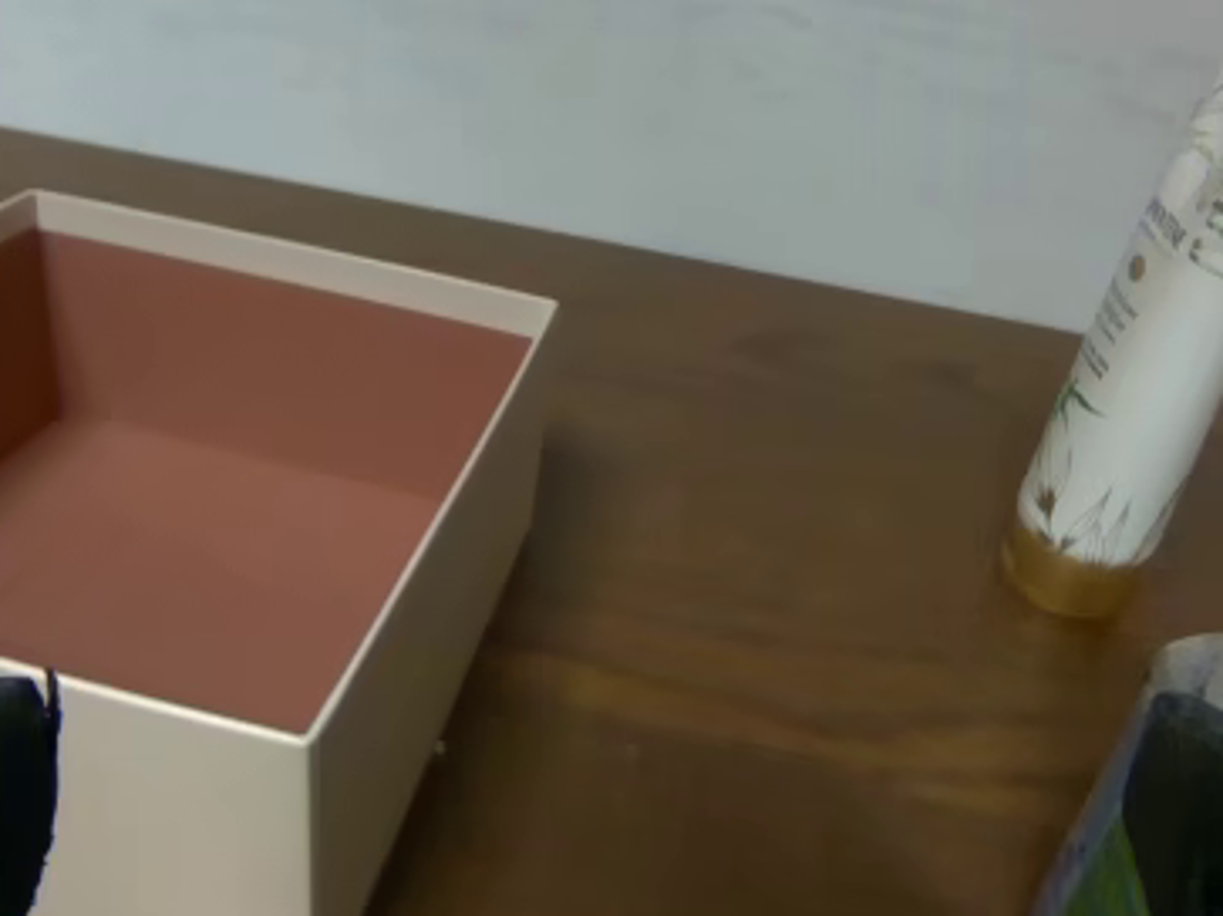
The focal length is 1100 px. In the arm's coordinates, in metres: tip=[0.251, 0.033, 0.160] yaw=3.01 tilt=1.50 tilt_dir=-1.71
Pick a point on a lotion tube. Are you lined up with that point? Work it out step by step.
Lotion tube: pixel (1190, 311)
Where the gripper would land if lowered straight down: below the image
Error right in the image ≈ 0.182 m
Error up in the image ≈ 0.226 m
Image right, in the arm's axes = (cos(yaw), sin(yaw)) = (cos(3.01), sin(3.01)) = (-0.991, 0.131)
Image up, in the arm's axes = (-sin(yaw), cos(yaw)) = (-0.131, -0.991)
Move = error right · image right + error up · image up = 0.182 · (-0.991, 0.131) + 0.226 · (-0.131, -0.991) = (-0.210, -0.200) m
Target = tip + move = (0.251, 0.033) + (-0.210, -0.200) = (0.041, -0.167) m
Distance to move = √((-0.210)² + (-0.200)²) = 0.290 m
Lined up (within 0.02 m)? 0.290 ≥ 0.02, so no
